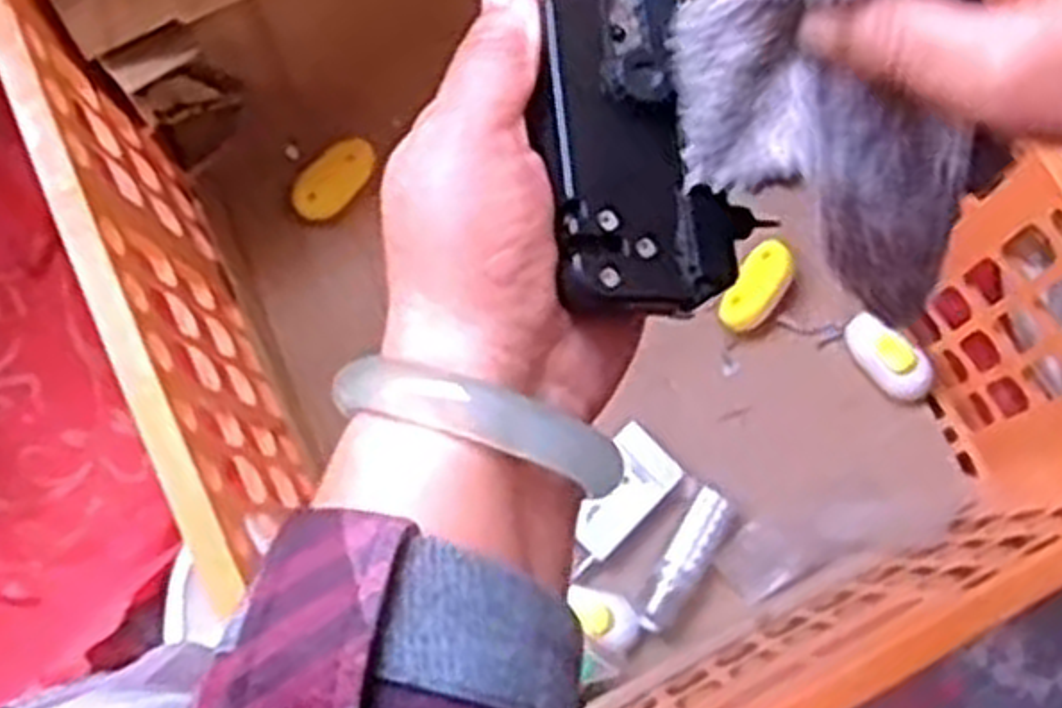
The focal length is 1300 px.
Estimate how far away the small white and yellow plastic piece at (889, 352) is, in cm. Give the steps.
Endpoints: (846, 324), (930, 394)
Actual size ≈ 6.7 cm
Size in pixels = √((930 - 846)² + (394 - 324)²) = 109 px
Depth = focal length × actual size / size in pixels = 1300 × 6.7 / 109 = 79.9 cm
